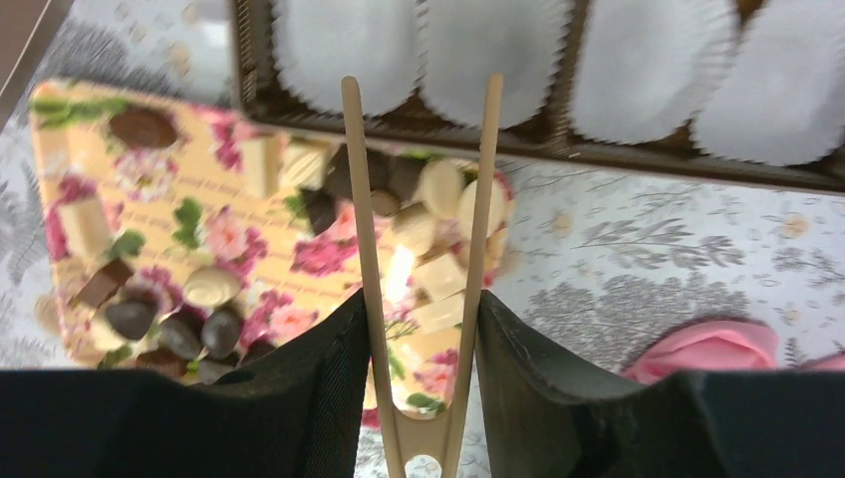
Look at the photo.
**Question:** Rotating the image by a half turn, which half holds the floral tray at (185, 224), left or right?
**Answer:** right

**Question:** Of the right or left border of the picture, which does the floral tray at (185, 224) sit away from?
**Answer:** right

